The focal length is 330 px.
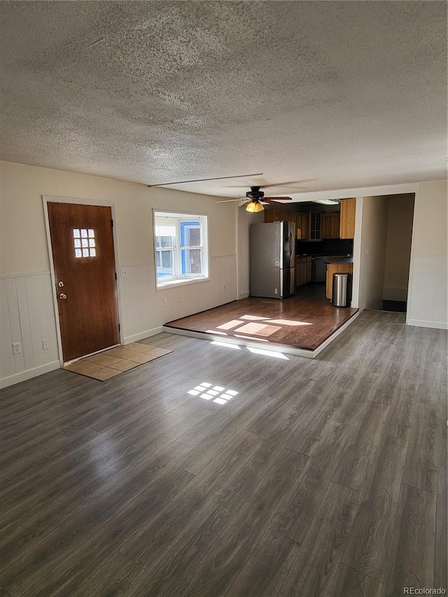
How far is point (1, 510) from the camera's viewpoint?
203 centimetres

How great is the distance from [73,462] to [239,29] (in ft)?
9.34

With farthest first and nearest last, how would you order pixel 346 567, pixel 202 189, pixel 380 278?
pixel 380 278 → pixel 202 189 → pixel 346 567

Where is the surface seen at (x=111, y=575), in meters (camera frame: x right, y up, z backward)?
(-0.55, -1.36, -1.61)

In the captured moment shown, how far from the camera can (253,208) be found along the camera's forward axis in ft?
18.0

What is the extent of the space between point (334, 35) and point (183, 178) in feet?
11.3

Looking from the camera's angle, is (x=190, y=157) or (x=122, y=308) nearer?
(x=190, y=157)

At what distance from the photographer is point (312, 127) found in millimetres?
2621

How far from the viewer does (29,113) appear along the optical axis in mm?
2215

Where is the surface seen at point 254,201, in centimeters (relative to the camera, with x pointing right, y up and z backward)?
(51, 162, -550)

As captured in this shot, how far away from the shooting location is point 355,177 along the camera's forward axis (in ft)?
16.2

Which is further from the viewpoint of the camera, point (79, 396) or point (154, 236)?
point (154, 236)

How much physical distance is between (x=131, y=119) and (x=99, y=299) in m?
2.93

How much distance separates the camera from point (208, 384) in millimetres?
3713

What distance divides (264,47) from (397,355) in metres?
4.14

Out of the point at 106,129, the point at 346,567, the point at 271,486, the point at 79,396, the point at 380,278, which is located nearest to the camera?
the point at 346,567

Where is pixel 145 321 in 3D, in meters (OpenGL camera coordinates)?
(-1.31, -0.39, -5.52)

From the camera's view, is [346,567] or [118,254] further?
[118,254]

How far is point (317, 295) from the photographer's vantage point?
853 cm

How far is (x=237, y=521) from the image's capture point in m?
1.92

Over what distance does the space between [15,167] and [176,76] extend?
2788 mm

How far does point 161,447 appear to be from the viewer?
8.55ft

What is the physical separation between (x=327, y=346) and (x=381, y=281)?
4.91 metres
